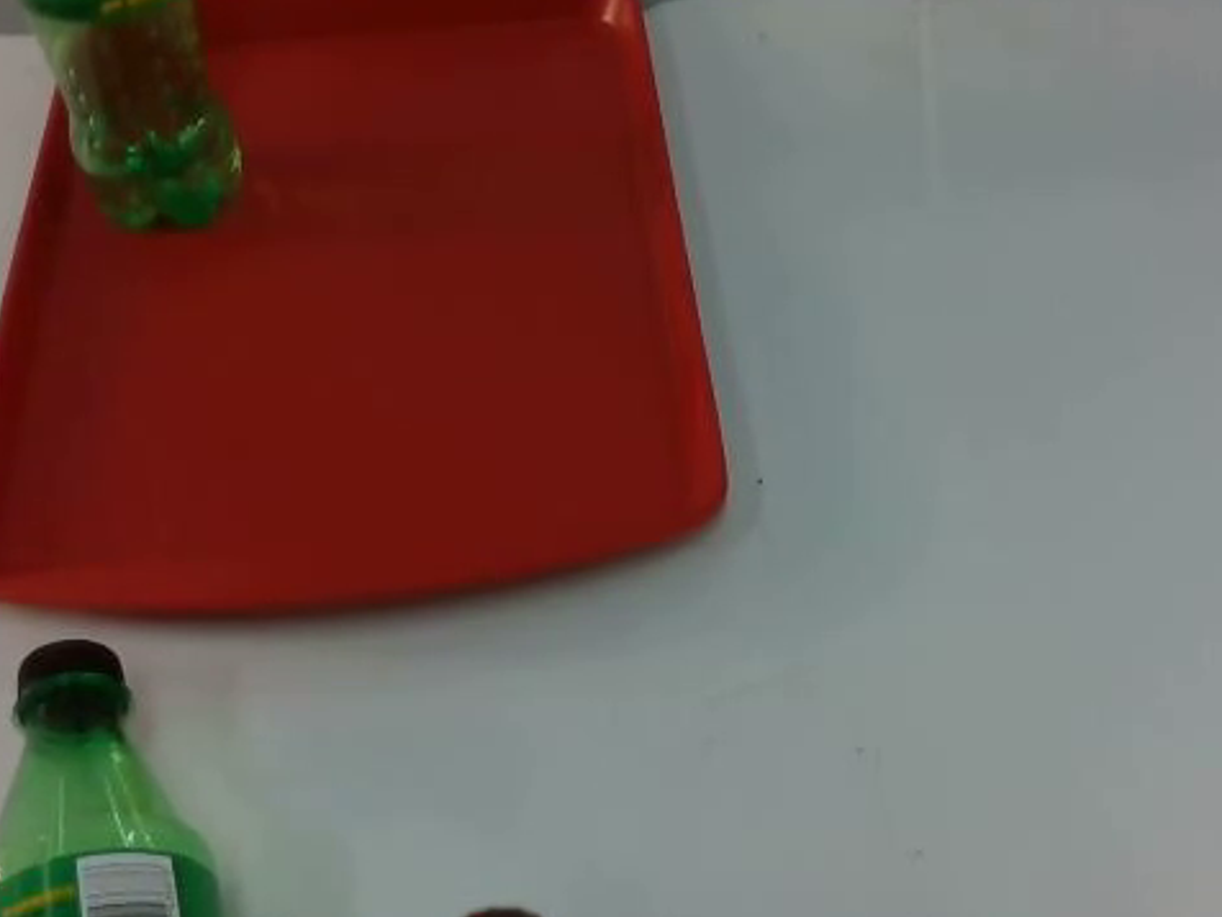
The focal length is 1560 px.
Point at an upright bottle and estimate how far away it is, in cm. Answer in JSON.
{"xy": [127, 68], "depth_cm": 58.7}
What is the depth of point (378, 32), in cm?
72.3
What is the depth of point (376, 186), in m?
0.650
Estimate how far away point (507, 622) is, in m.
0.499
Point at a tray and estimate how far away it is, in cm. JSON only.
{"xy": [388, 363], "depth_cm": 57.8}
